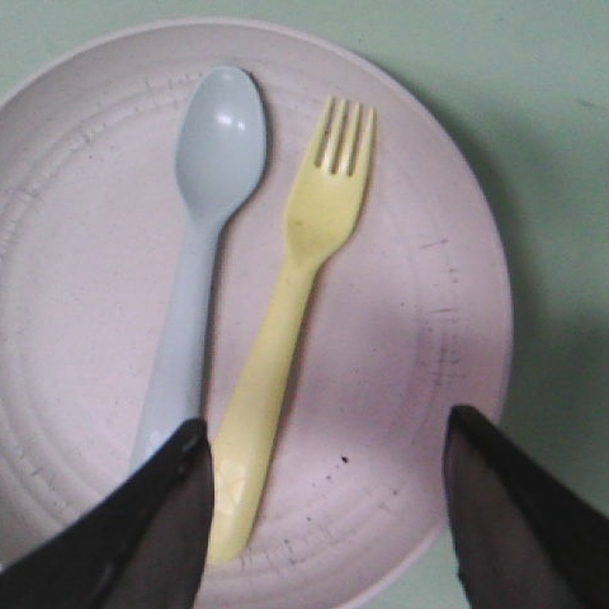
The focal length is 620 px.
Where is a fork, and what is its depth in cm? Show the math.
Location: (326, 196)
Edges: (209, 548), (357, 104)
Apparent size = sqrt((357 - 209)^2 + (548 - 104)^2) = 468 px
Physical size: about 15.1 cm
Depth = focal length * physical size / apparent size = 620 * 15.1 / 468 = 20.0 cm
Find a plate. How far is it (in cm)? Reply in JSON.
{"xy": [53, 231], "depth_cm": 22.2}
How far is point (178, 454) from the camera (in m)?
0.096
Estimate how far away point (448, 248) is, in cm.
20.1
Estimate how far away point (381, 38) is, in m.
0.222
